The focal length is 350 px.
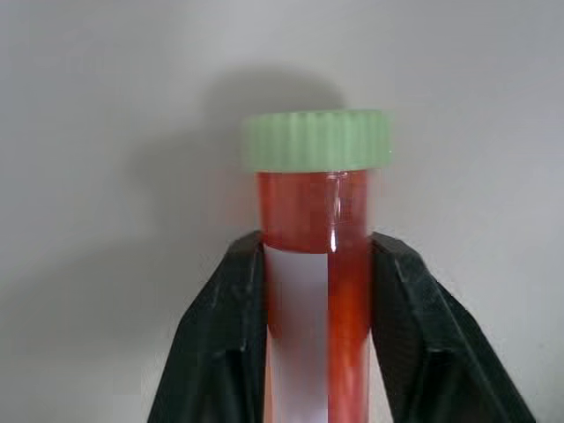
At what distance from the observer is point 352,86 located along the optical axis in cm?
9.2

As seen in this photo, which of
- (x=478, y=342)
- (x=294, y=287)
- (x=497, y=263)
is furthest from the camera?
(x=497, y=263)

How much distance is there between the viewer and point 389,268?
0.077m

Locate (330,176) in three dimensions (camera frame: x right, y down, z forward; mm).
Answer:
(11, -8, 78)

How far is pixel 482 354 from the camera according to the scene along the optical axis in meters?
0.062

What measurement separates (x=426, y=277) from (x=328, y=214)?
0.96 inches

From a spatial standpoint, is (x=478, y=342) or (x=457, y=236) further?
(x=457, y=236)

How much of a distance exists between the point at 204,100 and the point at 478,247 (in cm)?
8.9

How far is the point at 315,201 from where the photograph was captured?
7.8 cm

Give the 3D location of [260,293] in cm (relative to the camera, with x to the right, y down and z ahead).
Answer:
(-0.5, 1.8, 7.9)

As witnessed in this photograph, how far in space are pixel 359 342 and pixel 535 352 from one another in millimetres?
66

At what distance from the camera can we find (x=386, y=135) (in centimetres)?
8.5

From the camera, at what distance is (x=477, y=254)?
0.101 metres

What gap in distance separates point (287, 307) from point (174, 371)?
32 mm

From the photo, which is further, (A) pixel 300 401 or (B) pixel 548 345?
(B) pixel 548 345

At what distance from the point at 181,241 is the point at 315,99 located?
2.12 inches

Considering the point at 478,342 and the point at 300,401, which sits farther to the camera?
the point at 300,401

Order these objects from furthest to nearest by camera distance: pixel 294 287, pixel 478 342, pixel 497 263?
pixel 497 263 > pixel 294 287 > pixel 478 342

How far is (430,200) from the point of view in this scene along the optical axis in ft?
0.309

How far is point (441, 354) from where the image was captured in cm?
6.2

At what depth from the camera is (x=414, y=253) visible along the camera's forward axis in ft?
0.263

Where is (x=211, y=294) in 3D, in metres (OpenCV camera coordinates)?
(-0.015, 0.017, 0.072)
